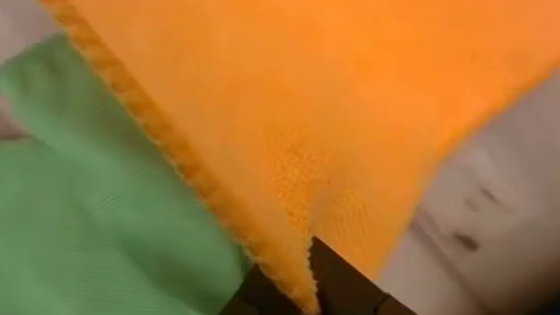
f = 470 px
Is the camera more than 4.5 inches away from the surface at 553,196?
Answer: yes
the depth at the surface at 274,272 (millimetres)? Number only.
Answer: 83
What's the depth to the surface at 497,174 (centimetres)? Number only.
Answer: 22.3
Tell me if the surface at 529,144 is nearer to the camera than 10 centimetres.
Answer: no
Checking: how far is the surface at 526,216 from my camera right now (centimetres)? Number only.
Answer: 22.6
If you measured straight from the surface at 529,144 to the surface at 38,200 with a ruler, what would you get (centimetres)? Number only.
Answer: 24.3
